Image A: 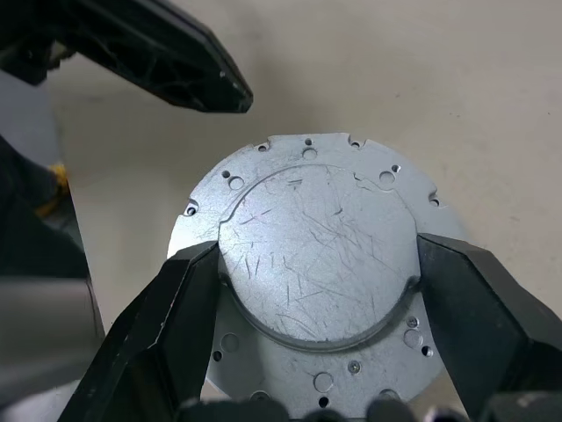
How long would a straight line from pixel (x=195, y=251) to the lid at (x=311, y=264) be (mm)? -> Around 32 millimeters.
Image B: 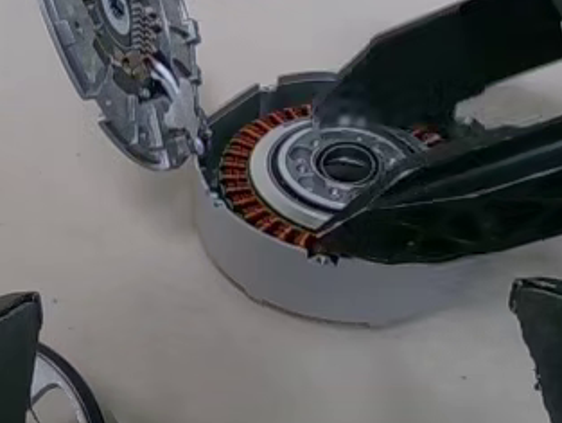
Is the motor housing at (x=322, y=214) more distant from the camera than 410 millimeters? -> No.
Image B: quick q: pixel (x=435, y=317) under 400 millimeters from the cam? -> Yes.
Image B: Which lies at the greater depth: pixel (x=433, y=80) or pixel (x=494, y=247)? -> I think pixel (x=433, y=80).
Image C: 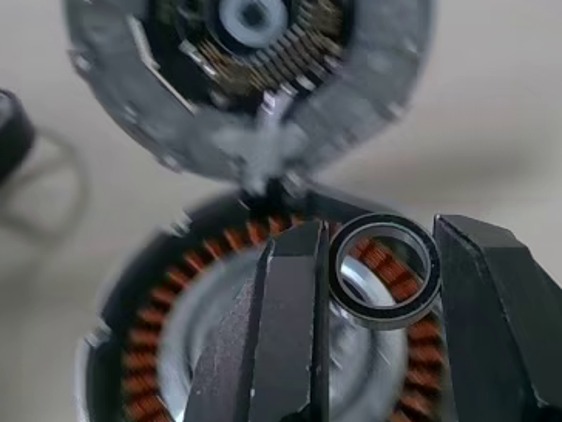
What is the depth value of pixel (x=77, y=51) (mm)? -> I'd estimate 152 millimeters.
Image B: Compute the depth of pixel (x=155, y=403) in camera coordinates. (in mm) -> 154 millimeters or so.
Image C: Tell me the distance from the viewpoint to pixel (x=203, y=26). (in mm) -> Looks like 154 millimeters.
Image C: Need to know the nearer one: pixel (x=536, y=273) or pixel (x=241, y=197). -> It's pixel (x=536, y=273).
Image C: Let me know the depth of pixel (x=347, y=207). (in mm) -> Maybe 167 millimeters.
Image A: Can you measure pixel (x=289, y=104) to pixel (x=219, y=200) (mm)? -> It's about 83 millimeters.
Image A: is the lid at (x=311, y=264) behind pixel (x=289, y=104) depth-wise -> No.
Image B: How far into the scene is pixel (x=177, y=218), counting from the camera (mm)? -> Approximately 197 millimeters.
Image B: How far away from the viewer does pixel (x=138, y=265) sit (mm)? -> Close to 183 millimeters.
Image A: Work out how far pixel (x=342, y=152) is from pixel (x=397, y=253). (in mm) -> It's about 36 millimeters.
